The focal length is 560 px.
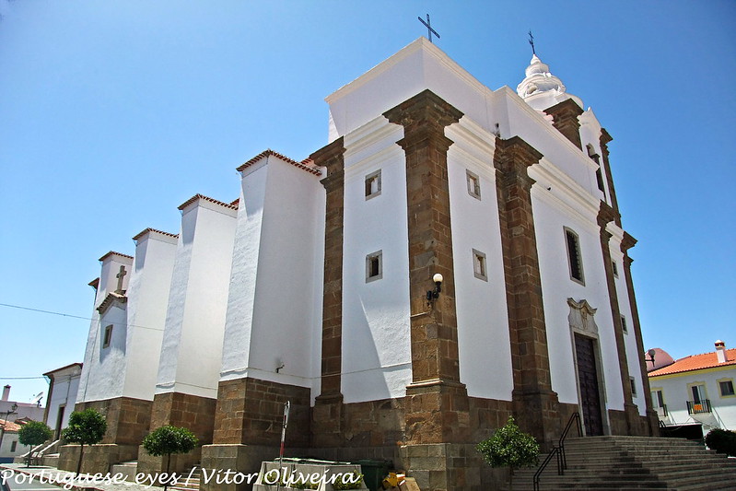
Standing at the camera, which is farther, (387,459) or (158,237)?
(158,237)

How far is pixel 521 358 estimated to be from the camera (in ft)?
47.2

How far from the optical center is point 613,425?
16812mm

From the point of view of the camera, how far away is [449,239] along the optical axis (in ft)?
44.2

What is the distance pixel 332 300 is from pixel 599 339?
28.9ft

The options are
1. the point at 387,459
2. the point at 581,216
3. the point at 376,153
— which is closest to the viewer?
the point at 387,459

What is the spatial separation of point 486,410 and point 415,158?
6318mm

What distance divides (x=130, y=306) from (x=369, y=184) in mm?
11207

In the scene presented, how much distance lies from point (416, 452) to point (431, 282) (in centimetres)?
366

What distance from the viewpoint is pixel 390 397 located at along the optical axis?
41.6ft

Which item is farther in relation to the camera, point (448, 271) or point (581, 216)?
point (581, 216)

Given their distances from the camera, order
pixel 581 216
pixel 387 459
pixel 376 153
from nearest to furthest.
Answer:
pixel 387 459 → pixel 376 153 → pixel 581 216

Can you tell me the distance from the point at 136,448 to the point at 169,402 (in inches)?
146

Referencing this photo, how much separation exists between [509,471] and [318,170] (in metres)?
10.1

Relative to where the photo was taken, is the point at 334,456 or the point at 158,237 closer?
the point at 334,456

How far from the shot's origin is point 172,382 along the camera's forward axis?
16406mm

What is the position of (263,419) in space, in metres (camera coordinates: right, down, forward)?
(-2.59, 4.33, 13.83)

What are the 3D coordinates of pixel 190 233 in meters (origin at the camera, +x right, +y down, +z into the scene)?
(-5.95, -0.40, 18.61)

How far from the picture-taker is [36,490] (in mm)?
14516

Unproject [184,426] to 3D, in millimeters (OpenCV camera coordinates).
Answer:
(-5289, 5209, 16047)

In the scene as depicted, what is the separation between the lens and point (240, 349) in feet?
47.3

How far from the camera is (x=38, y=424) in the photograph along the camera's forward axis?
3347cm

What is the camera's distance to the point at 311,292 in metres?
15.9
